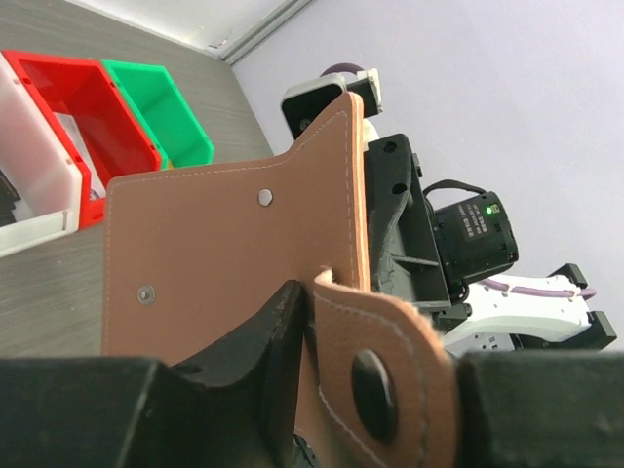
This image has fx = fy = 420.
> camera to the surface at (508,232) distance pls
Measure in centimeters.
28 cm
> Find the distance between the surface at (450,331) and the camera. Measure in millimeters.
362 mm
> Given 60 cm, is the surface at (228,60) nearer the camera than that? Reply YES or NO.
NO
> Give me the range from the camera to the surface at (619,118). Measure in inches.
28 in
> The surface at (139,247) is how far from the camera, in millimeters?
180 mm
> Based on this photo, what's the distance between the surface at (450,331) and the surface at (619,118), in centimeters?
63 cm
